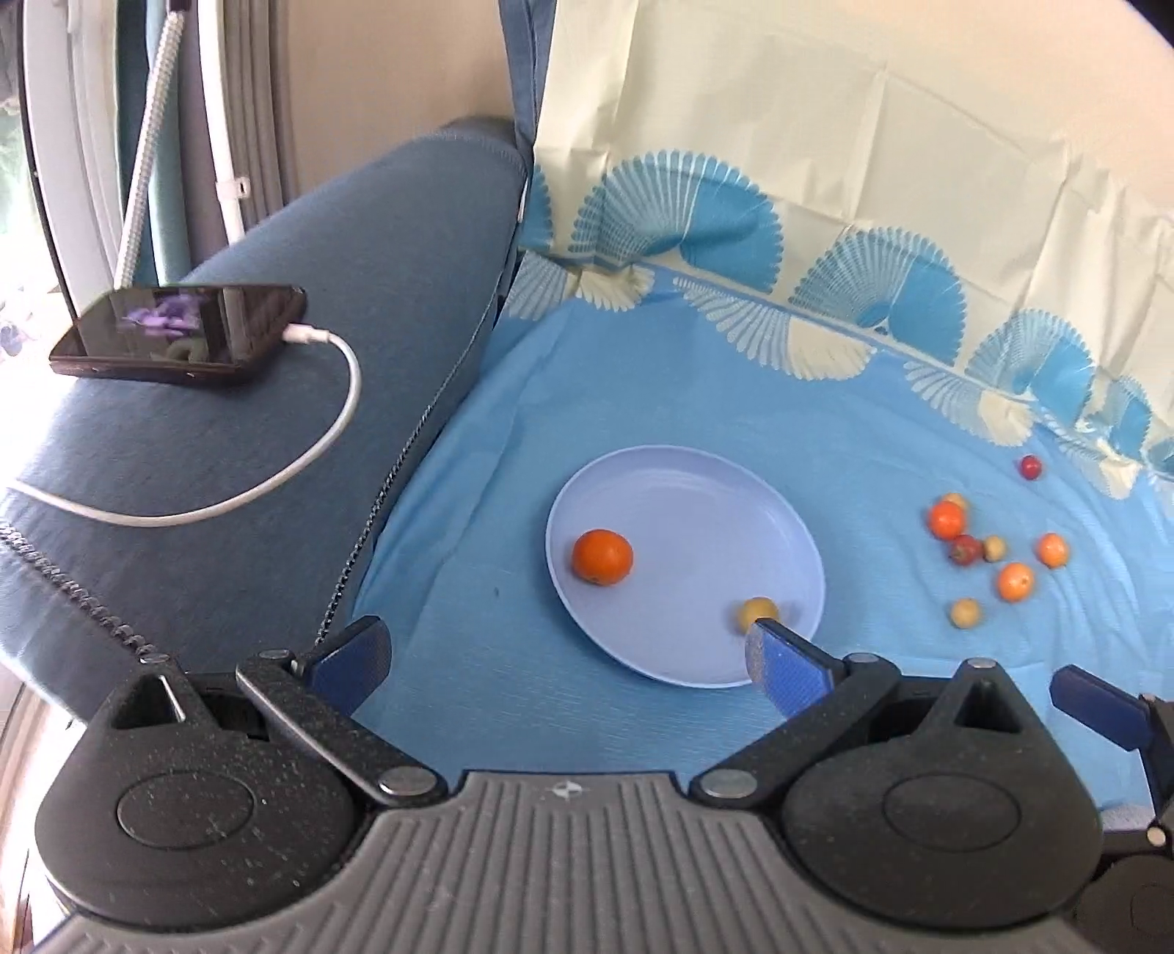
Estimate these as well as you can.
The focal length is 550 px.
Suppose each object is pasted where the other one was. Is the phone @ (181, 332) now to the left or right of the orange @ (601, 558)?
right
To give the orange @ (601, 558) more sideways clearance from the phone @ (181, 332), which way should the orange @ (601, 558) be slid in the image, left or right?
right
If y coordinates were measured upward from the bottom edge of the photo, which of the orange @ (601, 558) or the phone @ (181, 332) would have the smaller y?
the orange
